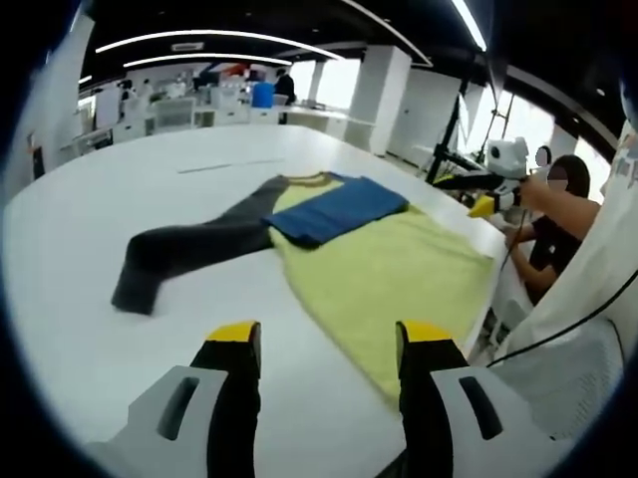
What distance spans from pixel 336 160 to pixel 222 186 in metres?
0.378

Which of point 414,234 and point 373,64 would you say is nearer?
point 414,234

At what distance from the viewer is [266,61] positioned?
4538mm

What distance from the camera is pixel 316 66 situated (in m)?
4.494

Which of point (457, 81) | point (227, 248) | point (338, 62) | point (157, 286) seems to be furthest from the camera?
point (338, 62)

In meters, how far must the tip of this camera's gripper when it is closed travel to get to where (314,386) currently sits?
0.068

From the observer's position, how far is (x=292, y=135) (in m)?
0.821

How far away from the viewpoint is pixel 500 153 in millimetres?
251

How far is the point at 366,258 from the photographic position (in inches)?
10.77

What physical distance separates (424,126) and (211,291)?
487.8cm

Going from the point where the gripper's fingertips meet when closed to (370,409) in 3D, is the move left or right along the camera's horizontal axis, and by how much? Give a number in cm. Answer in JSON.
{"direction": "right", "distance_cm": 3.6}

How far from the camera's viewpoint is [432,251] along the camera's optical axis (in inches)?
12.58

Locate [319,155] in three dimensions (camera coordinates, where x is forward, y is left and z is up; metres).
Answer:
(0.637, 0.025, 0.261)

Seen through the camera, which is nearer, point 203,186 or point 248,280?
point 248,280

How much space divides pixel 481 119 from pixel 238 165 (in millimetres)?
4559

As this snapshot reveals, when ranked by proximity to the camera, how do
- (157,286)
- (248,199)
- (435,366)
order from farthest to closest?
(248,199), (157,286), (435,366)

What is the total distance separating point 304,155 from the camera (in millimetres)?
604

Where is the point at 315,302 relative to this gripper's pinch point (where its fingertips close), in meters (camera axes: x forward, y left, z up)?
(0.079, 0.009, -0.013)

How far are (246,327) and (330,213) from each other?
25.7 centimetres

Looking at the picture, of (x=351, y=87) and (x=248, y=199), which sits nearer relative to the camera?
(x=248, y=199)

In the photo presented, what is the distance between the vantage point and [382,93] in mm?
3177

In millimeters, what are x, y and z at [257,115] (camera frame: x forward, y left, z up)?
(2026, 794, 1400)

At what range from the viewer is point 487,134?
1.185 m

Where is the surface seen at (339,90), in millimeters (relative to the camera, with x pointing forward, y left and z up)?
(4436, -302, 3763)

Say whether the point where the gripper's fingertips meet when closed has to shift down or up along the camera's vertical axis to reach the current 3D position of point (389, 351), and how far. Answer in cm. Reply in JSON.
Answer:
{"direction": "down", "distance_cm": 5.4}

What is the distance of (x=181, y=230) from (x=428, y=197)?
584mm

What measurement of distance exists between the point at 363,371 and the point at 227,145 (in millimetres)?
676
